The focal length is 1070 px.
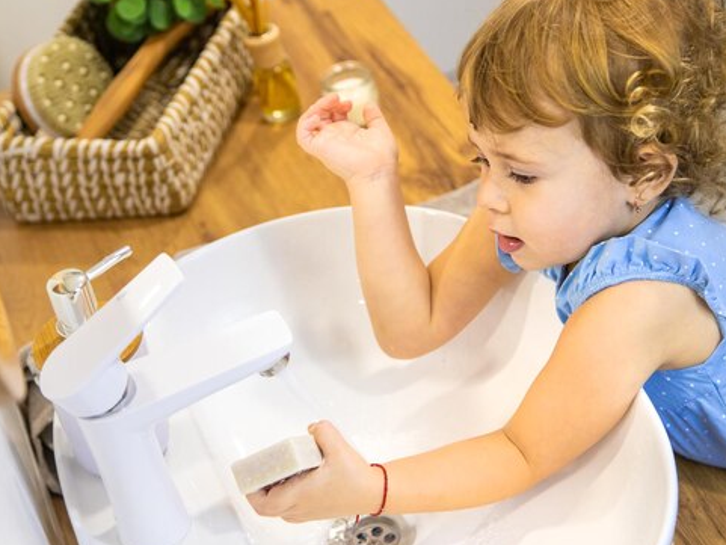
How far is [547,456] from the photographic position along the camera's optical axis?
0.84m

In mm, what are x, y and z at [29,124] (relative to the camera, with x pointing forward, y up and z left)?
(1247, 172, 388)

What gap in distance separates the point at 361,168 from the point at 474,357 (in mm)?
209

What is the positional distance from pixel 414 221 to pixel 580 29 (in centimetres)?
29

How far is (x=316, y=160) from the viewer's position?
1.32 metres

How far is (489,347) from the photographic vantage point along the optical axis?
100 cm

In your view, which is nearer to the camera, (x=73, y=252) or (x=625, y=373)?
(x=625, y=373)

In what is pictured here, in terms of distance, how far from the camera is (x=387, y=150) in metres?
1.02

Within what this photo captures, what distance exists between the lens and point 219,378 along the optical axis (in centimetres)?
69

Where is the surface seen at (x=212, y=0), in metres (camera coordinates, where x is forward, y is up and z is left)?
(1.32, 0.34, 0.19)

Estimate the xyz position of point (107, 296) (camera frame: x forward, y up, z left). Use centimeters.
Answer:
(115, -3, 27)

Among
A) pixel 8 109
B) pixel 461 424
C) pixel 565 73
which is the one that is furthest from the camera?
pixel 8 109

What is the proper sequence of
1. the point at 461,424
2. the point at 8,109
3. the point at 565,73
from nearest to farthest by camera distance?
the point at 565,73
the point at 461,424
the point at 8,109

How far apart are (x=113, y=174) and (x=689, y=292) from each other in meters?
0.67

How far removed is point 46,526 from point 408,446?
1.06 ft

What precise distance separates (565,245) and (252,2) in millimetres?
579

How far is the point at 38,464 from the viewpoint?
39.2 inches

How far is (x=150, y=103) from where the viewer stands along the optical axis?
1.34m

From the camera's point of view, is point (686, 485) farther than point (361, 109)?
No

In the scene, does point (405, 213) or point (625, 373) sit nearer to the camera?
point (625, 373)

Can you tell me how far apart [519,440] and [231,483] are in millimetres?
250

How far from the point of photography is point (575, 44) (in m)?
0.81

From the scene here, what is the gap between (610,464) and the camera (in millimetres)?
824
